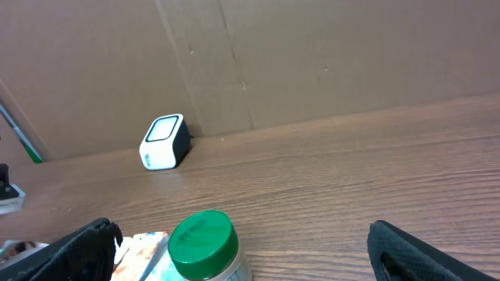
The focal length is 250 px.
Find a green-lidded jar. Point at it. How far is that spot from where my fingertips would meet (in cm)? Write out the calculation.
Where the fingertips would meet: at (247, 232), depth ≈ 9.5 cm
Green-lidded jar: at (205, 250), depth ≈ 22.8 cm
Ahead = object depth - fingertip depth = 22.8 - 9.5 = 13.3 cm
Right of the fingertips ≈ -3.8 cm
Down from the fingertips ≈ 6.6 cm
Straight-line distance = √(ahead² + right² + down²) = √(13.3² + (-3.8)² + 6.6²) = 15.3 cm
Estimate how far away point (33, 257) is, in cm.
6.4
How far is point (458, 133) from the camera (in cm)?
42.2
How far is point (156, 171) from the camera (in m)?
0.59
